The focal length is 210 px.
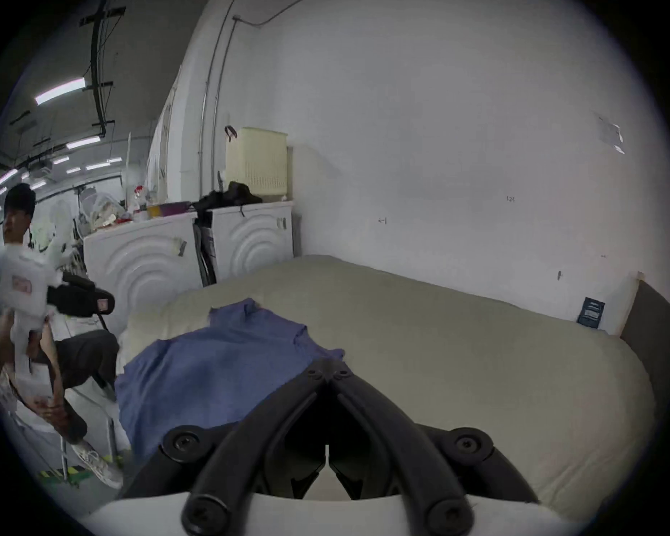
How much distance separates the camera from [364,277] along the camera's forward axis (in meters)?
0.996

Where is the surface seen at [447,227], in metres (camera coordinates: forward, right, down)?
(0.892, 0.547, -0.197)

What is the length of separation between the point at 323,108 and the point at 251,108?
97.6cm

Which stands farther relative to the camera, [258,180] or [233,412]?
[258,180]

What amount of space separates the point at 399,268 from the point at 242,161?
1.110 m

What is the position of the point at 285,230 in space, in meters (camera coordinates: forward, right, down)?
(1.314, -0.325, -0.247)

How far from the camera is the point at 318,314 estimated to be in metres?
0.655

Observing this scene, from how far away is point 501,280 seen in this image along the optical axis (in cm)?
77.4

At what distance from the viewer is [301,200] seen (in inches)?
55.93

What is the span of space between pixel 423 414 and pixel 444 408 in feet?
0.167

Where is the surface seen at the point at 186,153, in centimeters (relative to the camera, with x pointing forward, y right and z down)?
(127.9, -126.9, -99.6)

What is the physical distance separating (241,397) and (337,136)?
1.336 meters

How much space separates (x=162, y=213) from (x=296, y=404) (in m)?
1.059

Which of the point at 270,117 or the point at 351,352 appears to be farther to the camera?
the point at 270,117

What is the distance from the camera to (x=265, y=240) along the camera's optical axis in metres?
1.195

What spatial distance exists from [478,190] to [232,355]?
3.696ft

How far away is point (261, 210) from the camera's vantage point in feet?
3.665

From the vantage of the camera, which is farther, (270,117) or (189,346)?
(270,117)

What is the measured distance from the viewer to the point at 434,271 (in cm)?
98.4

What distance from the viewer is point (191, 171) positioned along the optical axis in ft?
4.481

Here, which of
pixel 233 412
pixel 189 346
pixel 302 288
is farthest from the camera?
pixel 302 288

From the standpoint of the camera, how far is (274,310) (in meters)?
0.664

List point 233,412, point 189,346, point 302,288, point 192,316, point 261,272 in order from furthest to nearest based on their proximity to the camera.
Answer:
1. point 261,272
2. point 302,288
3. point 192,316
4. point 189,346
5. point 233,412
